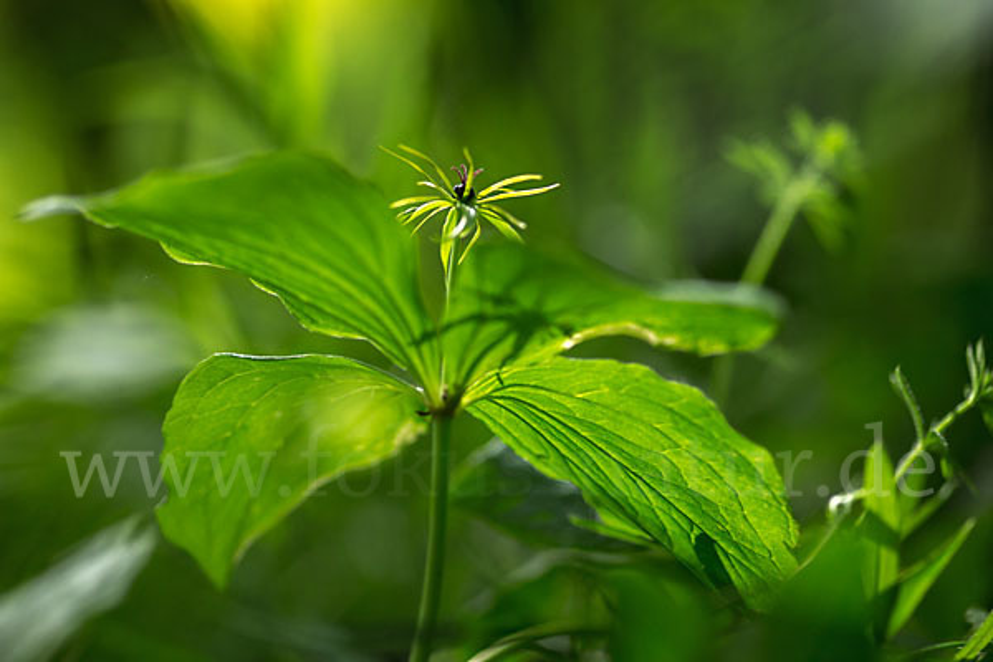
(1) Need depth of the pointed leaf at [287, 242] from the camera.
Solution: 263 mm
(2) wondering how long the pointed leaf at [287, 242] is
Solution: 92 mm
